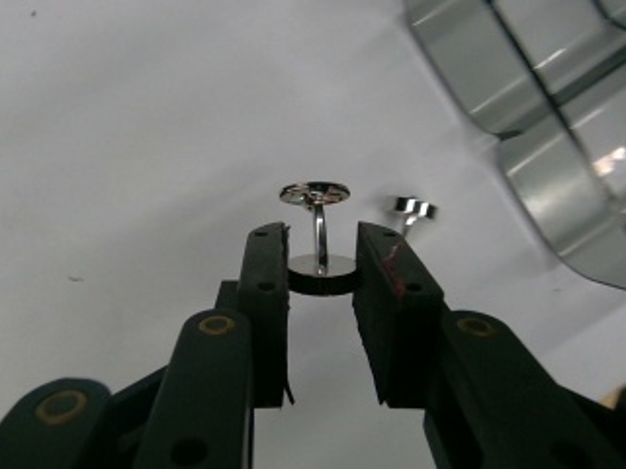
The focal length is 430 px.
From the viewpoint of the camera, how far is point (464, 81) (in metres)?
0.145

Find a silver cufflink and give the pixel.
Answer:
[319, 231]

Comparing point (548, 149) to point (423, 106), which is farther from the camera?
point (423, 106)

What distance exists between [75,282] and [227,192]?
6.6 centimetres

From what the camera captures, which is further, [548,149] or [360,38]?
[360,38]

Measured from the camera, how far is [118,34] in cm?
14.4

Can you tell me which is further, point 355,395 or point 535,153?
point 355,395

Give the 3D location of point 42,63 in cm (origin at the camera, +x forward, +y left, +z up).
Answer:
(14.2, 9.6, 6.1)

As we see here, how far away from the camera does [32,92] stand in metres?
0.143

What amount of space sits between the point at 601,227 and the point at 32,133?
0.616ft

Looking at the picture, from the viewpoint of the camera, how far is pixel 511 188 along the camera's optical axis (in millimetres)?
163

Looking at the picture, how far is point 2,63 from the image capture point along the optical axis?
14.1cm

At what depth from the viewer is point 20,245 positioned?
0.147 metres

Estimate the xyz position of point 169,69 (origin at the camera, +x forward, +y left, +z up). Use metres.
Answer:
(0.147, 0.051, 0.059)

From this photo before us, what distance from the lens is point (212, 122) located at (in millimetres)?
150

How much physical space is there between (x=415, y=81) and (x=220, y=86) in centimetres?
7.0

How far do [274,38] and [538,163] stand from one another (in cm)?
9.7

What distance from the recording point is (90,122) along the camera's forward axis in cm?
14.6
